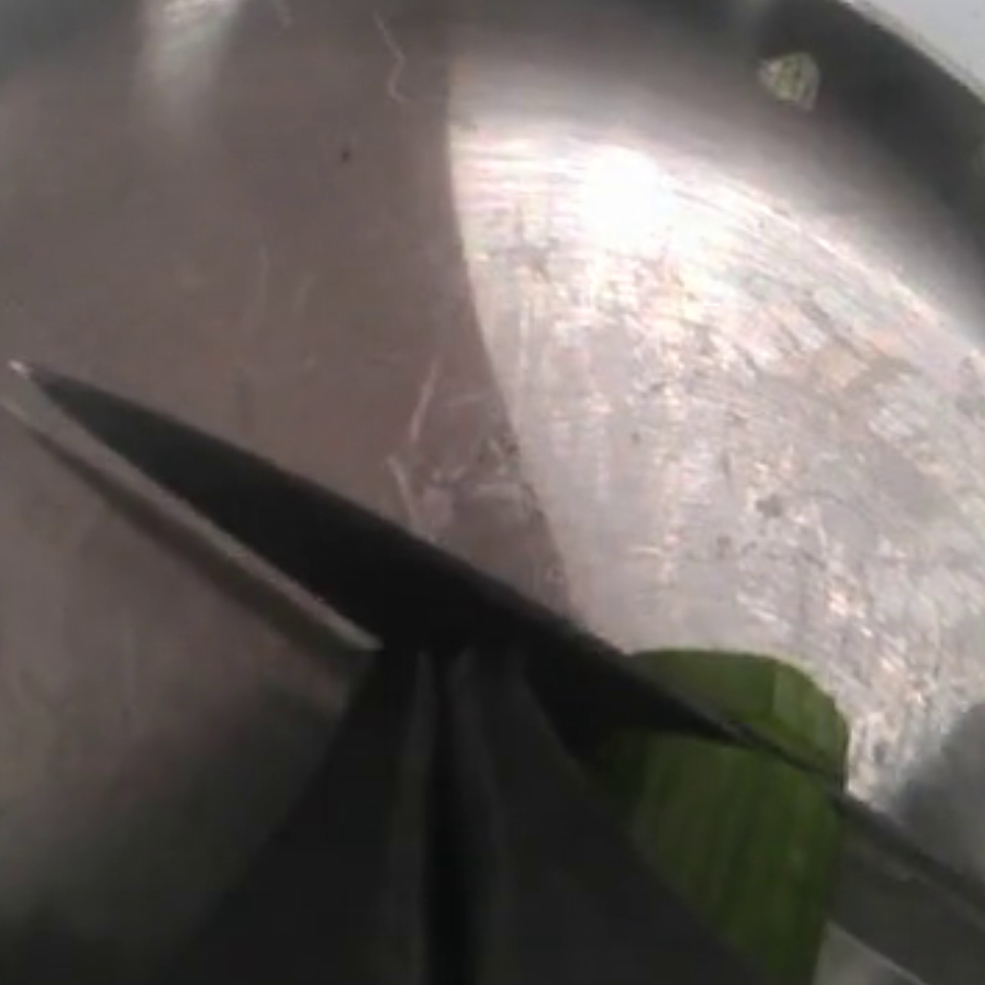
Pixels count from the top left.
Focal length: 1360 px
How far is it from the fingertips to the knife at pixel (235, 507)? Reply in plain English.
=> Distance is 3.2 centimetres.
